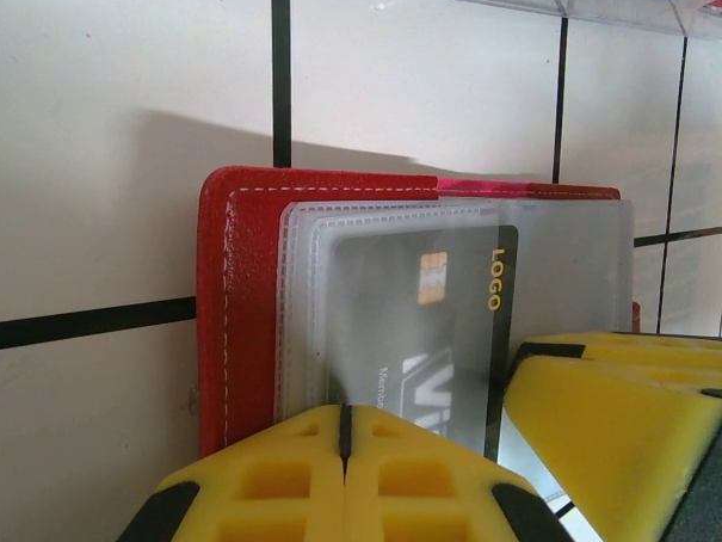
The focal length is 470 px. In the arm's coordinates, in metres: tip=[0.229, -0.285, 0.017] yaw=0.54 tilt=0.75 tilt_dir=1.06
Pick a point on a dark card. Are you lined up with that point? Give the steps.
Dark card: at (436, 328)
Spot straight below the gripper: (315, 412)
Error right in the image ≈ 0.024 m
Error up in the image ≈ 0.017 m
Image right, in the arm's axes = (cos(yaw), sin(yaw)) = (cos(0.54), sin(0.54)) = (0.858, 0.514)
Image up, in the arm's axes = (-sin(yaw), cos(yaw)) = (-0.514, 0.858)
Move = error right * image right + error up * image up = 0.024 * (0.858, 0.514) + 0.017 * (-0.514, 0.858) = (0.012, 0.027) m
Goal = tip + move = (0.229, -0.285) + (0.012, 0.027) = (0.241, -0.258) m
Length of the move = sqrt(0.012^2 + 0.027^2) = 0.030 m
Lined up (within 0.02 m)? 0.030 >= 0.02, so no
